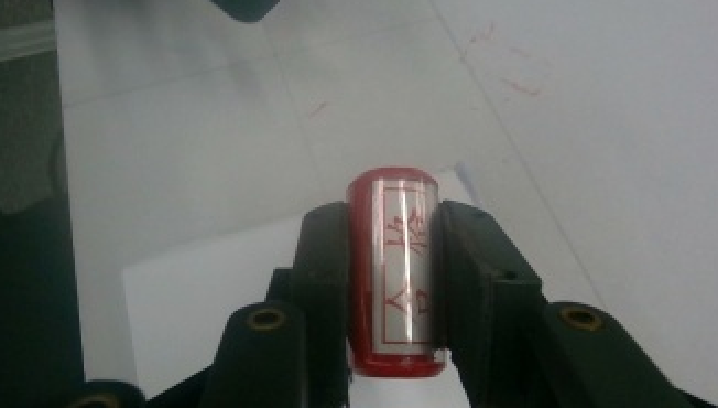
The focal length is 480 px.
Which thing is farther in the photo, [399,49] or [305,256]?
[399,49]

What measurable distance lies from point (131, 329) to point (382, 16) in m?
0.198

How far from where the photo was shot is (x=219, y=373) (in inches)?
2.33

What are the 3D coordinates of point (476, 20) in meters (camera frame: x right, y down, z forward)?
(0.064, -0.099, 0.263)

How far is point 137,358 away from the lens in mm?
175

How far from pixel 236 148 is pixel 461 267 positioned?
15.8 cm

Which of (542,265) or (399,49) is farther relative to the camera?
(399,49)

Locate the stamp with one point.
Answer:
[393,272]

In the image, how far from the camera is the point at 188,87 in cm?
23.7

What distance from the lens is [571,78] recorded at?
9.64 inches

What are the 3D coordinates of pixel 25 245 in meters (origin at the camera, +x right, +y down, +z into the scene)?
(-0.210, 0.026, 0.295)

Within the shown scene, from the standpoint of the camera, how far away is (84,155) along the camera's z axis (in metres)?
0.216

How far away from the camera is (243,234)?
19.9 cm

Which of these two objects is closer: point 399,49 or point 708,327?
point 708,327

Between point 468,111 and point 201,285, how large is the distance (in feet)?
0.480

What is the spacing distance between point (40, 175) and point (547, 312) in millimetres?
1108

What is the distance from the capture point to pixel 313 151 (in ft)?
0.727

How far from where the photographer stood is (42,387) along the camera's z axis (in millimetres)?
259
